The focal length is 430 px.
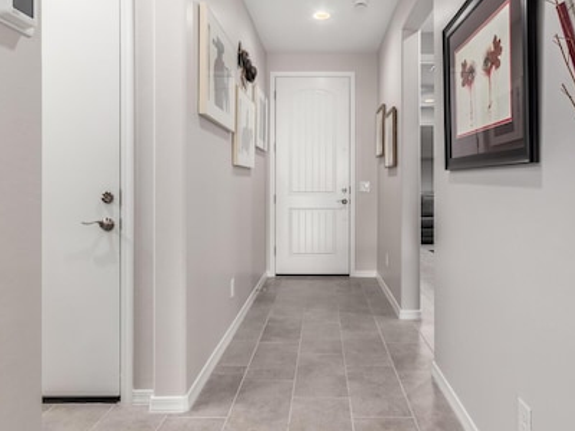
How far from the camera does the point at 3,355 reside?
0.94 meters

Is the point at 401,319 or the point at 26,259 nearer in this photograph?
the point at 26,259

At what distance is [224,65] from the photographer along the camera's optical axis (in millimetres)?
2709

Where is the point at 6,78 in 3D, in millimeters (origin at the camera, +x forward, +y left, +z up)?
(905, 570, 283)

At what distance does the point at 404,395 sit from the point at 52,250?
1.89m

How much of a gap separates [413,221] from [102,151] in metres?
2.30

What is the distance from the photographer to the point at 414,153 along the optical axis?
11.0 feet

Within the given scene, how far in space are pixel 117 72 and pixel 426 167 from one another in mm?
6865

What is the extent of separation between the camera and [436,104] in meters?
2.29

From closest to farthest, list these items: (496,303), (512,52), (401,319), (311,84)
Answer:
(512,52), (496,303), (401,319), (311,84)

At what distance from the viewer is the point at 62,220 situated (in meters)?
2.20

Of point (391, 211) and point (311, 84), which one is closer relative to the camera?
point (391, 211)

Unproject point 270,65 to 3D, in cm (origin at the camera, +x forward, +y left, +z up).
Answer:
(494, 18, 176)

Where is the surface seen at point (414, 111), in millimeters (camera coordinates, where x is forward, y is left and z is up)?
(3338, -1022, 836)

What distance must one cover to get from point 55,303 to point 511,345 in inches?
80.5

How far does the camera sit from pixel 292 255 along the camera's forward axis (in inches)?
201

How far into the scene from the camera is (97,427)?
2.03 metres

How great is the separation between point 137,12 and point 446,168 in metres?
1.70

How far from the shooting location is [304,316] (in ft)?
11.6

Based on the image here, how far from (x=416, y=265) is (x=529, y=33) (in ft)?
7.97

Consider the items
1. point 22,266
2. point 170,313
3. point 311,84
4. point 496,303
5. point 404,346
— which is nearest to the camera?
point 22,266

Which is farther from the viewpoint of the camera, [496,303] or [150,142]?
[150,142]

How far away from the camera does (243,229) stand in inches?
144
